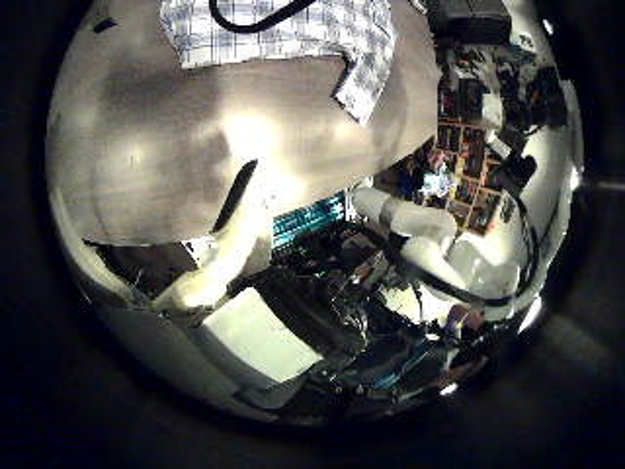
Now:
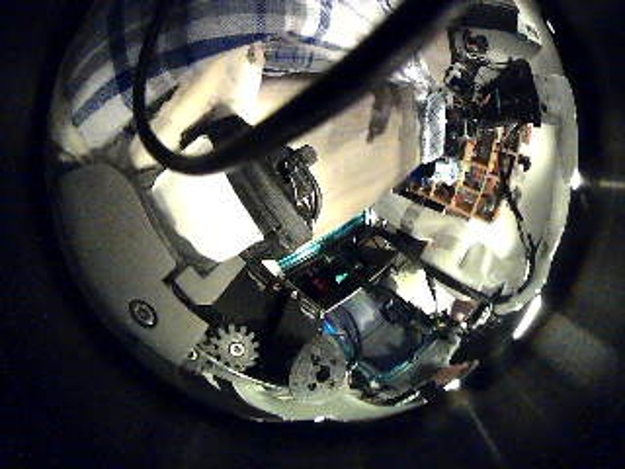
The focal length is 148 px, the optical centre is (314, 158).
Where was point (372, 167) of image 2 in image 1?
[342, 145]
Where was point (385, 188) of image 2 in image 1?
[360, 174]
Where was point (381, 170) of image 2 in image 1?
[354, 153]
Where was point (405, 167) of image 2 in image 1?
[382, 157]
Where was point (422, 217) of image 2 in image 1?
[402, 209]
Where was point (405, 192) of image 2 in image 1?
hidden
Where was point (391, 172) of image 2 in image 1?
[366, 158]
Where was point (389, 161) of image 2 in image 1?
[363, 145]
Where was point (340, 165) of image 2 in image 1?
[308, 134]
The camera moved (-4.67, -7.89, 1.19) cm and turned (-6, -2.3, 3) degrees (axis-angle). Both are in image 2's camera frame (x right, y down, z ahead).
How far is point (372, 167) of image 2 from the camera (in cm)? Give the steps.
Same point in image 1: (342, 145)
Lens distortion: small
With the camera's turn undone = (342, 145) rotated by (6, 2.3, -3) degrees = (348, 127)
Parallax in y = 127 − 167 = -40 px
Pixels from centre = 127 − 158 = -31 px
Depth = (focal length × move down − pixels from centre × move ahead) / parallax = (148 × (-7.89) − (-31) × 1.19) / (-40) = (-1167.72 − (-36.89)) / (-40) = -1130.83 / (-40) = 28.3 cm
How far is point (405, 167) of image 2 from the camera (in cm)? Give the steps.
Same point in image 1: (382, 157)
Lens distortion: too large to triangulate
Estimated depth ≈ 37.1 cm
